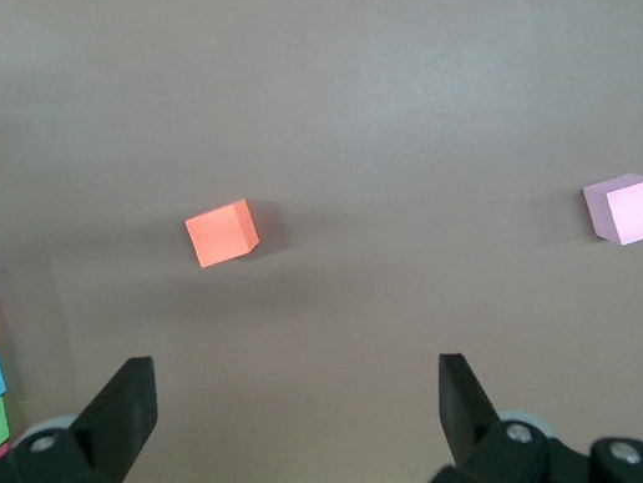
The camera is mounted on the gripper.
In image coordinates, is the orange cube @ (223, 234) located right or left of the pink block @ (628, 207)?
Left
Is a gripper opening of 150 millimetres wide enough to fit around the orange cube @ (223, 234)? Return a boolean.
True
